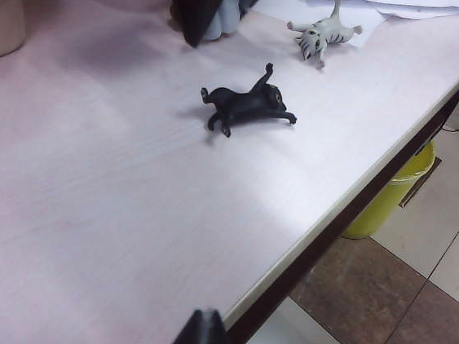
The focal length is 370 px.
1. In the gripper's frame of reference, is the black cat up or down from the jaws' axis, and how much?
up by 0.006 m
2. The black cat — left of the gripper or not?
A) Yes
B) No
B
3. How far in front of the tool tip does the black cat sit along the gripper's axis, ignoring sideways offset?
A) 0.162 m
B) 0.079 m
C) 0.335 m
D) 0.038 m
A
